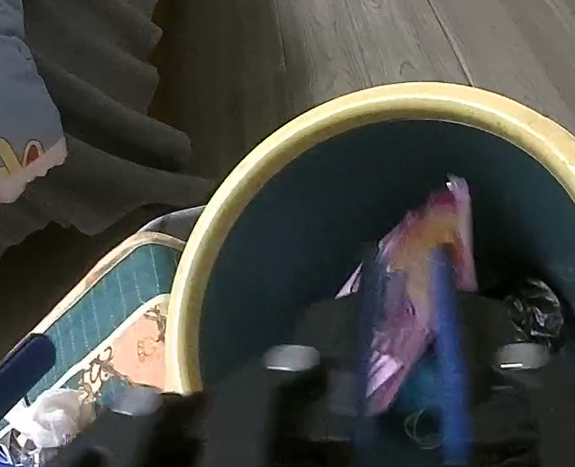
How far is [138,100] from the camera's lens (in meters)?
0.667

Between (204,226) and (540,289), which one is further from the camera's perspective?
(540,289)

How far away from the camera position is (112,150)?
59.2cm

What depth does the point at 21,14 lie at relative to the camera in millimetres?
414

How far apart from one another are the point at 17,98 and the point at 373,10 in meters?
0.531

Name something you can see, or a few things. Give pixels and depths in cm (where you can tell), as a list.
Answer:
- pink wrapper (446, 228)
- grey wood-plank floor (561, 30): 51.7 cm

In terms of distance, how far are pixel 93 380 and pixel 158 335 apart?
0.088 metres

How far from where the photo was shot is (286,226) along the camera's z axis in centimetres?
34.6

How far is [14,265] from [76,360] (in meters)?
0.729

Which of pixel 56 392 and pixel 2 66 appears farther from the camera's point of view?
pixel 2 66

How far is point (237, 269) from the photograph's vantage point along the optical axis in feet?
1.090

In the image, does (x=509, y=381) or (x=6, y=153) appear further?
(x=6, y=153)

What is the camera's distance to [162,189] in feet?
2.097

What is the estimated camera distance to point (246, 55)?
2.695 feet

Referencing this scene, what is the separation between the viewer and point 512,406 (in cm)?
7.4

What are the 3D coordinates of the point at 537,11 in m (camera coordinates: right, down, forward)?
(0.315, -0.281, 0.544)

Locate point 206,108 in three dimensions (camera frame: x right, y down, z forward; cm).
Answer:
(-13.9, -20.2, 82.0)

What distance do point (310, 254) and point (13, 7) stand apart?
36.0cm
